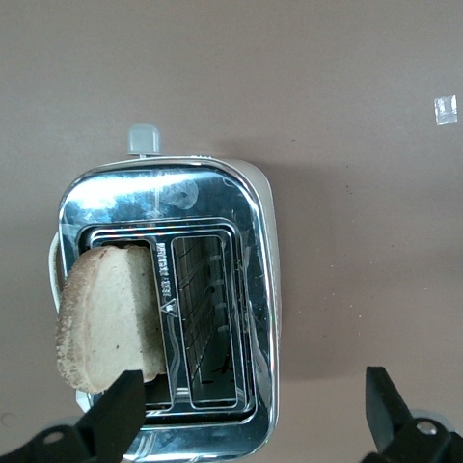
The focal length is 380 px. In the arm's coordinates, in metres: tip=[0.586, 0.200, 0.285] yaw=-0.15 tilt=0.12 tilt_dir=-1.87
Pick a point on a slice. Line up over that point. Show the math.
Slice: pixel (109, 335)
Spot straight below the gripper: (269, 288)
Offset right in the image: about -0.105 m
Offset up in the image: about -0.019 m
Image right, in the arm's axes = (cos(yaw), sin(yaw)) = (cos(-0.15), sin(-0.15)) = (0.989, -0.149)
Image up, in the arm's axes = (-sin(yaw), cos(yaw)) = (0.149, 0.989)
Move = offset right * image right + offset up * image up = -0.105 * (0.989, -0.149) + (-0.019) * (0.149, 0.989) = (-0.107, -0.003) m
New position = tip + move = (0.586, 0.200) + (-0.107, -0.003) = (0.479, 0.197) m
Distance to move = sqrt((-0.107)^2 + (-0.003)^2) = 0.107 m
Already lined up (within 0.02 m)? 0.107 >= 0.02, so no
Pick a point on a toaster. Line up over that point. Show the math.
Toaster: pixel (199, 211)
Spot straight below the gripper: (269, 288)
Offset right in the image: about -0.047 m
Offset up in the image: about 0.060 m
Image right, in the arm's axes = (cos(yaw), sin(yaw)) = (cos(-0.15), sin(-0.15)) = (0.989, -0.149)
Image up, in the arm's axes = (-sin(yaw), cos(yaw)) = (0.149, 0.989)
Move = offset right * image right + offset up * image up = -0.047 * (0.989, -0.149) + 0.060 * (0.149, 0.989) = (-0.038, 0.066) m
New position = tip + move = (0.586, 0.200) + (-0.038, 0.066) = (0.548, 0.266) m
Distance to move = sqrt((-0.038)^2 + 0.066^2) = 0.076 m
Already lined up (within 0.02 m)? 0.076 >= 0.02, so no
